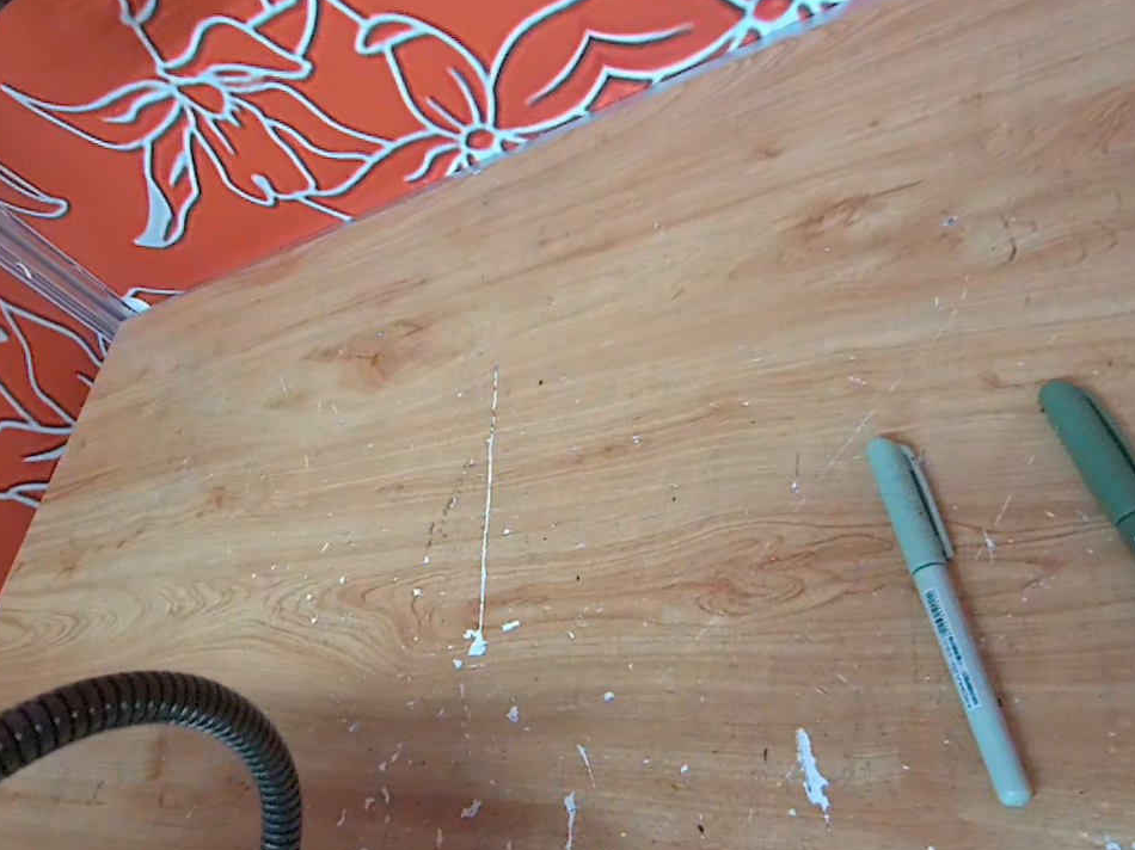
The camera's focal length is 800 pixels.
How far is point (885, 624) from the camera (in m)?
0.310
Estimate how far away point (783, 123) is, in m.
0.463
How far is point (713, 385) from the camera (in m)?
0.407
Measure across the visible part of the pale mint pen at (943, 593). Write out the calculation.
Physical size: about 13.5 cm
Endpoints: (887, 439), (1021, 805)
Size in pixels = sqrt((1021 - 887)^2 + (805 - 439)^2) = 390 px
